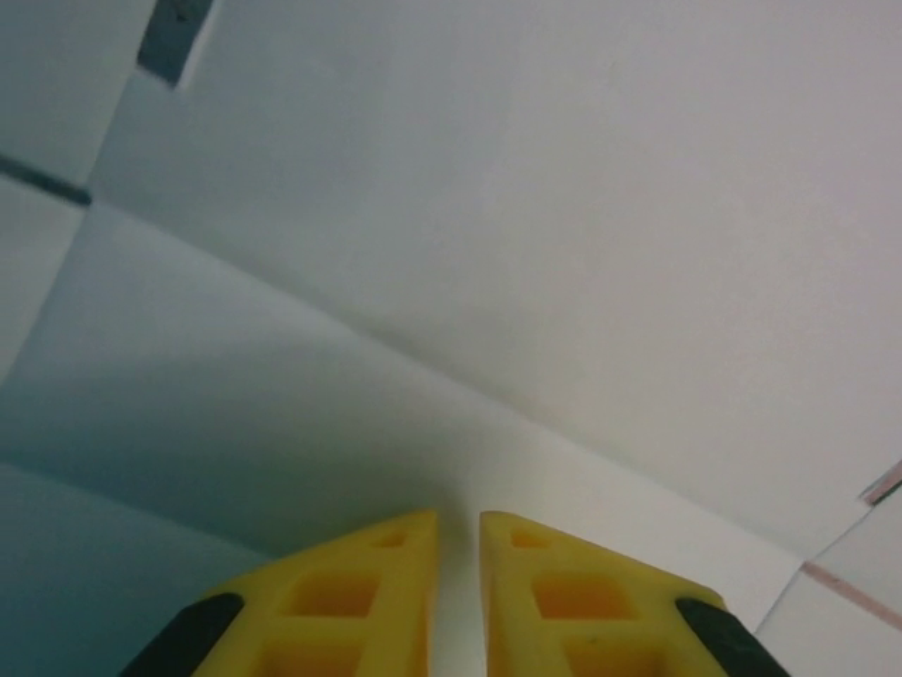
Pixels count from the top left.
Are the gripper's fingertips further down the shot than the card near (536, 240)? yes
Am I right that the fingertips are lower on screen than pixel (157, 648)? no
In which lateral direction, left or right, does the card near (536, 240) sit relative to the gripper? right
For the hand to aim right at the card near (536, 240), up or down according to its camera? up
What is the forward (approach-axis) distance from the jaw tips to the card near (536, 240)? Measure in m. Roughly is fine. roughly 0.02 m
